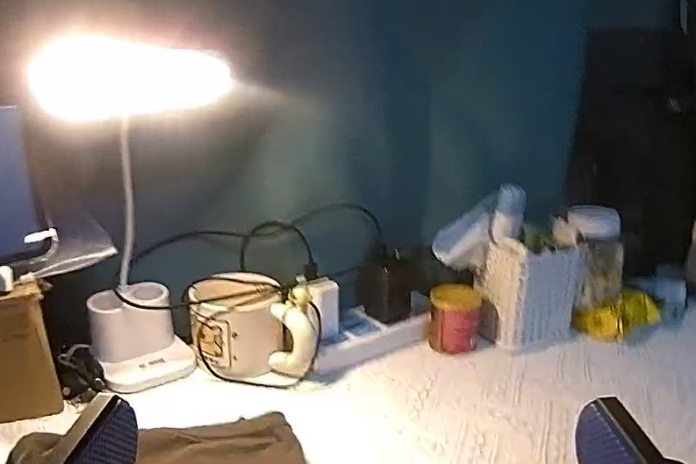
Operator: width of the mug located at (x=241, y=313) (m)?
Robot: 0.120 metres
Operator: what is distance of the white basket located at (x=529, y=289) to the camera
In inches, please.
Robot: 21.6 inches
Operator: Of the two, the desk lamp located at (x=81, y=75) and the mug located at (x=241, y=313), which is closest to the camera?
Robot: The desk lamp
